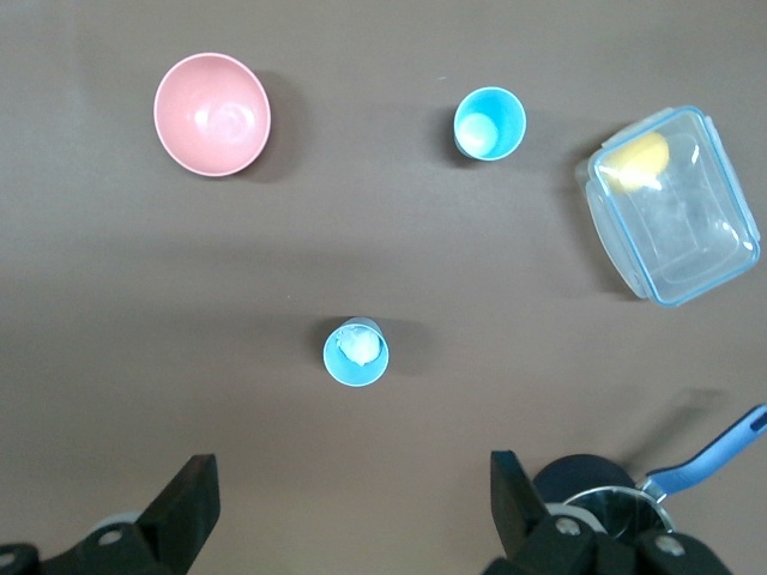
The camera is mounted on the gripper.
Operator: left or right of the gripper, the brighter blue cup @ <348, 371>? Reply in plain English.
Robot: Relative to my fingers, the brighter blue cup @ <348, 371> is on my left.
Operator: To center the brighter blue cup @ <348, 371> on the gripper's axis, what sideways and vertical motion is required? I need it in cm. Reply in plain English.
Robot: The in-plane displacement from the gripper axis to the brighter blue cup @ <348, 371> amounts to 3.5 cm to the left and 9.8 cm down.
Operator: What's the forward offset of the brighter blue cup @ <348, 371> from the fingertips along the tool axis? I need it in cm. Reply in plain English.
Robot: Along the gripper's pointing direction, the brighter blue cup @ <348, 371> lies ahead of the fingertips by 43.2 cm.
